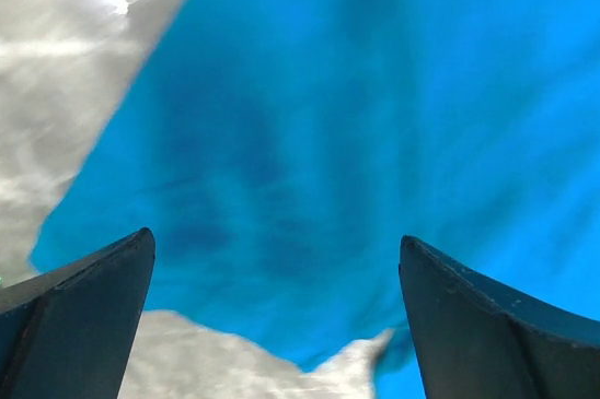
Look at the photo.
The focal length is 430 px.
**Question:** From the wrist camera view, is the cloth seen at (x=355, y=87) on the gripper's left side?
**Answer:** No.

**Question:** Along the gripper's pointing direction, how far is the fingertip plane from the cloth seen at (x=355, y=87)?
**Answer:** About 6.0cm.

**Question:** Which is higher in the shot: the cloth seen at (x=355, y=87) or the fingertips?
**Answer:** The cloth seen at (x=355, y=87).

